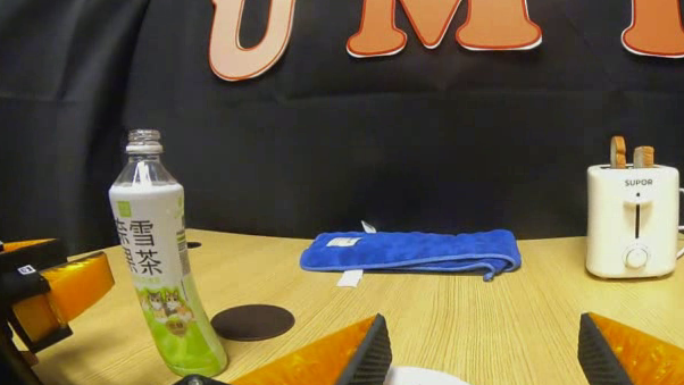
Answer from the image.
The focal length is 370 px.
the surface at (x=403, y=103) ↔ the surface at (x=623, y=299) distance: 553 mm
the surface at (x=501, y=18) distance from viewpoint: 580 mm
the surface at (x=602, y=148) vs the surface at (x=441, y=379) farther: the surface at (x=602, y=148)
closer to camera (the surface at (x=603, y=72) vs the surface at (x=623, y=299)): the surface at (x=623, y=299)
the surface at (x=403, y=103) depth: 695 mm
